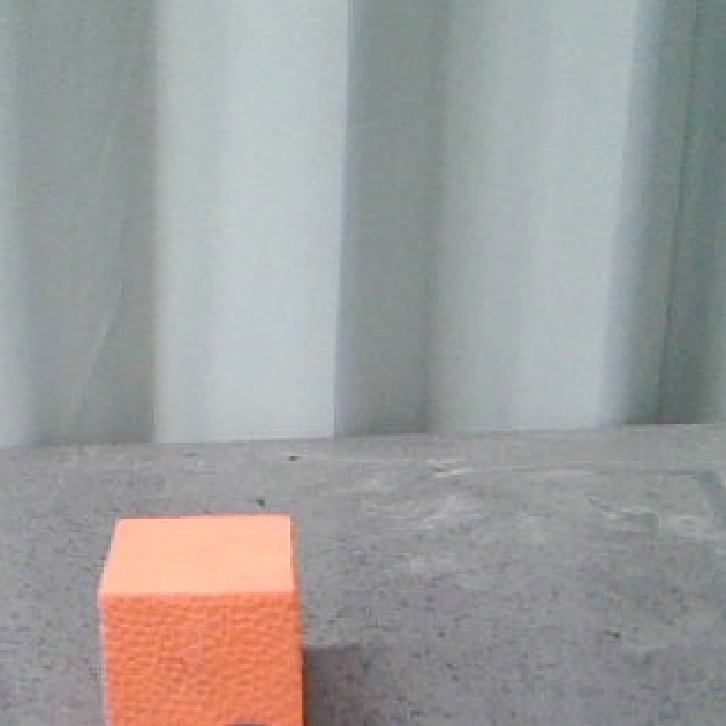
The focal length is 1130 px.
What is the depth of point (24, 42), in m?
0.596
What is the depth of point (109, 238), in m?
0.648
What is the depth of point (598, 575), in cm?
47.0
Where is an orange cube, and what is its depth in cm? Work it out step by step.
Pixel: (199, 591)
Endpoints: (105, 644), (301, 640)
Size in the image = sqrt((301 - 105)**2 + (644 - 640)**2) = 196 px
True size ~ 5.7 cm
Depth = focal length * true size / size in the image = 1130 * 5.7 / 196 = 32.9 cm
